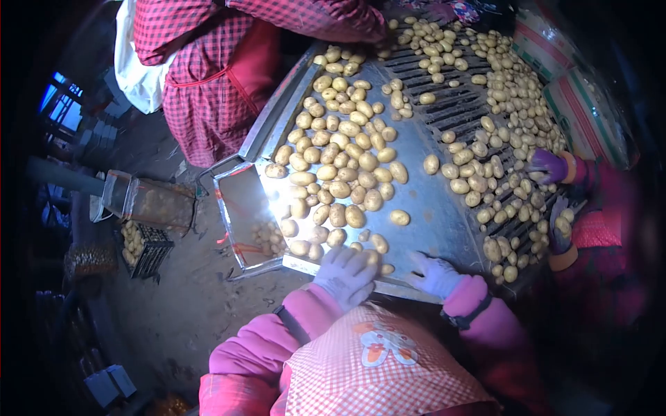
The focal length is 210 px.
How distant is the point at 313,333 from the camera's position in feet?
1.030

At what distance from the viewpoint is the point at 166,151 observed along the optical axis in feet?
4.017

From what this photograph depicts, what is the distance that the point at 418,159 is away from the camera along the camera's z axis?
47.8 centimetres

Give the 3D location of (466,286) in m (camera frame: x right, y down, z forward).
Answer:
(0.204, 0.114, 0.311)

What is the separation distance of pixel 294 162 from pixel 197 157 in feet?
1.167

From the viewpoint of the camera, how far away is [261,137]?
468 mm

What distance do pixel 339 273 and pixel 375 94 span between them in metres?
0.457

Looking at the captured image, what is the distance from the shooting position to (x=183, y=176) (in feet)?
3.992

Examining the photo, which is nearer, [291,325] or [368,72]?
[291,325]

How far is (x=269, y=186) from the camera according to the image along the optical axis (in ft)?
1.537

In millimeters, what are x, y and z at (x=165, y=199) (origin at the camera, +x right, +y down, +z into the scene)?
(-1065, -115, 911)

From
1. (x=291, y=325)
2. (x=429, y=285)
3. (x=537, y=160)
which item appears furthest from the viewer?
(x=537, y=160)

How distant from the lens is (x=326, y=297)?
35.7cm

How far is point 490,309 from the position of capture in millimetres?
279

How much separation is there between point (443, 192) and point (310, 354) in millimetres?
446

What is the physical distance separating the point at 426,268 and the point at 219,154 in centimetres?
64.7

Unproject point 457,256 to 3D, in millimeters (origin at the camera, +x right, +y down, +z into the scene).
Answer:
(270, 91, 469)

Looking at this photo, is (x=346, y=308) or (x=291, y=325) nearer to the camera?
(x=291, y=325)

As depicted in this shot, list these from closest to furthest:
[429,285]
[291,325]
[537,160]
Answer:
[291,325]
[429,285]
[537,160]

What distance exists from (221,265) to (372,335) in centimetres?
130.0

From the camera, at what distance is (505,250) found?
0.438 meters

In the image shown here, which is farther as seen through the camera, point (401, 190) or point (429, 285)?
point (401, 190)

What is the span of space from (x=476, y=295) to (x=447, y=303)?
2.21 inches
